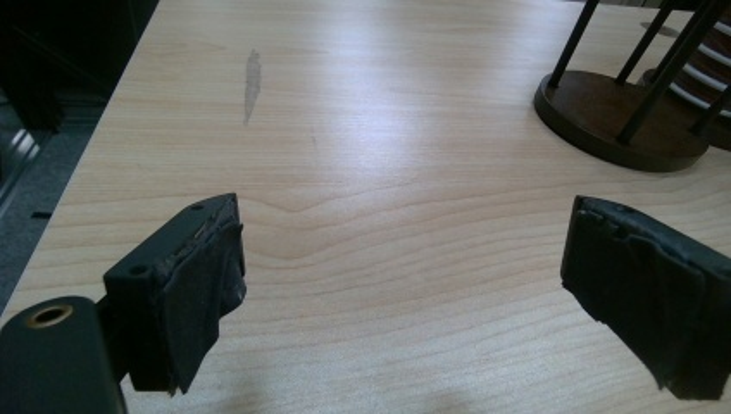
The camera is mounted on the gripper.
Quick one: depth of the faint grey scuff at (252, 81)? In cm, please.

23.2 cm from the camera.

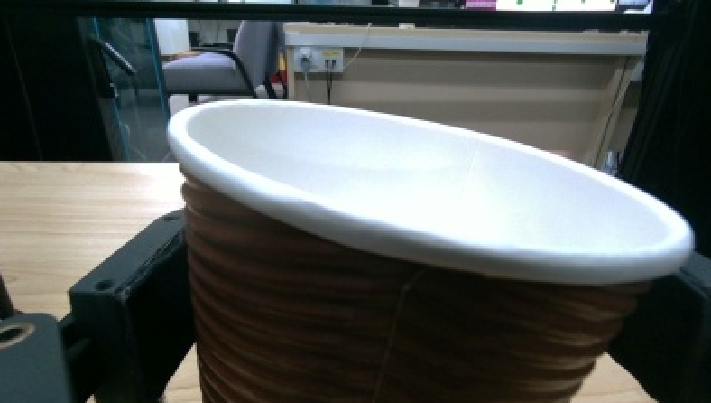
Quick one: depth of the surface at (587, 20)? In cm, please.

100.4 cm from the camera.

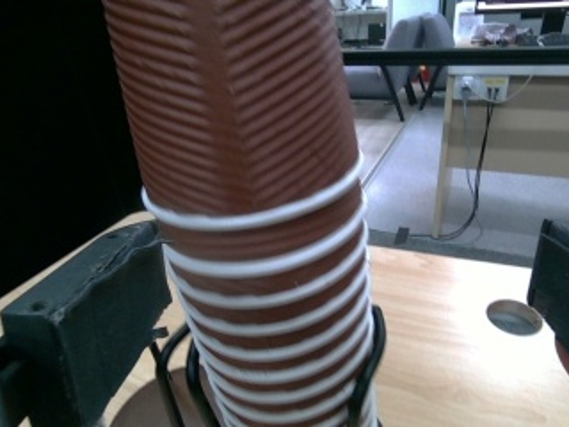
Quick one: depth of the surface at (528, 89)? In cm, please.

120.4 cm from the camera.

